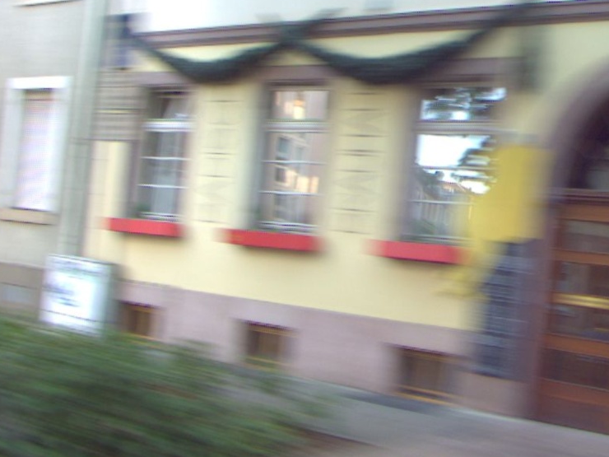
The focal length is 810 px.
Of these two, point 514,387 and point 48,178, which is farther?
point 48,178

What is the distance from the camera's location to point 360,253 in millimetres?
9997

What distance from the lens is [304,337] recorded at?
10383 mm

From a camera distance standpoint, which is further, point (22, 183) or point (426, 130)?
point (22, 183)

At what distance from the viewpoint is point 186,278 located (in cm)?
1193

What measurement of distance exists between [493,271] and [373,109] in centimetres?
264

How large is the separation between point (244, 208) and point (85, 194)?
10.8 feet

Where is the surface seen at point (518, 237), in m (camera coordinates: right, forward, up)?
(2.28, 8.51, -0.08)

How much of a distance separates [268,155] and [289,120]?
692 millimetres

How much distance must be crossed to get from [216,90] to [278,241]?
2579 millimetres

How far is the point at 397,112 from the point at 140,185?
4.73 meters

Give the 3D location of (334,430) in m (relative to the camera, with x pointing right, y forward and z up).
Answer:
(0.26, 6.98, -1.66)

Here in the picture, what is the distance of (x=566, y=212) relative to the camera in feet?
28.1

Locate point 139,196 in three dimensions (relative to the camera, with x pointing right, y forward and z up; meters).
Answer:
(-2.36, 12.99, 0.42)

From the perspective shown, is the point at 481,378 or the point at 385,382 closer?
the point at 481,378

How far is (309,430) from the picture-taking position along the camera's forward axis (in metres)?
7.10

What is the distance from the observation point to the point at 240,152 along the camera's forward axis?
37.9 feet

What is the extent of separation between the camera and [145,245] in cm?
1254

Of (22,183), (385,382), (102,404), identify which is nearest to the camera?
(102,404)

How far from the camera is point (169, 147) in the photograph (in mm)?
12747

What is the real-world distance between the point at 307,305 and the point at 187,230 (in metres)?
2.41

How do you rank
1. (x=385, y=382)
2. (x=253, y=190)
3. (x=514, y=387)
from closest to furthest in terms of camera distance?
1. (x=514, y=387)
2. (x=385, y=382)
3. (x=253, y=190)

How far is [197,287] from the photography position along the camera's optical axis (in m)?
11.8
